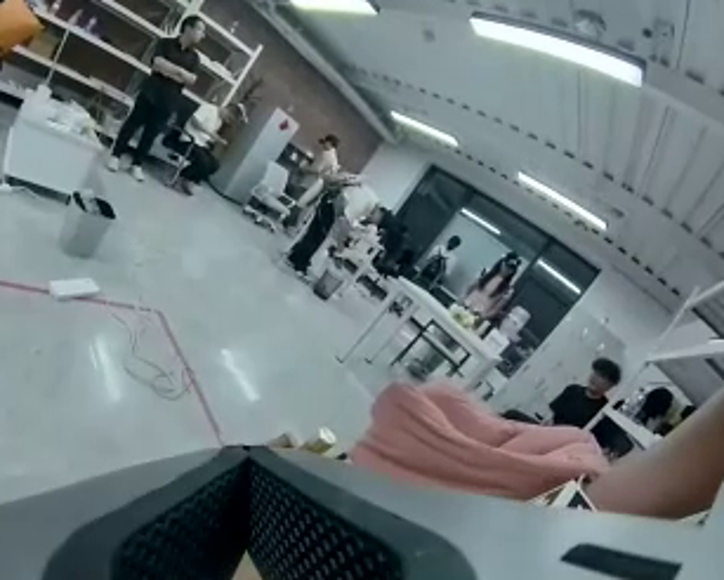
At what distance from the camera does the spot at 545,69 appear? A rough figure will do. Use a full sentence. The spot at 545,69 sits 283 cm from the camera.
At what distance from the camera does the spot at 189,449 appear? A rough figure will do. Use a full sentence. The spot at 189,449 sits 106 cm from the camera.
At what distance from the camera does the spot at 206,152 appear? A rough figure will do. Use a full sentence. The spot at 206,152 sits 357 cm from the camera.
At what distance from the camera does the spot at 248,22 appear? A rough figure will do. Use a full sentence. The spot at 248,22 sits 387 cm from the camera.
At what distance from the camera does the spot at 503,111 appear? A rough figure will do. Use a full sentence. The spot at 503,111 sits 404 cm from the camera.
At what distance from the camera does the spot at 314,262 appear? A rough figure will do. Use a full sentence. The spot at 314,262 sits 430 cm from the camera.
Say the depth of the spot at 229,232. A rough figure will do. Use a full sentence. Looking through the camera, the spot at 229,232 is about 356 cm away.
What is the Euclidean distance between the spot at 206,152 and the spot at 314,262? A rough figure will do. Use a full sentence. The distance of the spot at 206,152 from the spot at 314,262 is about 184 cm.
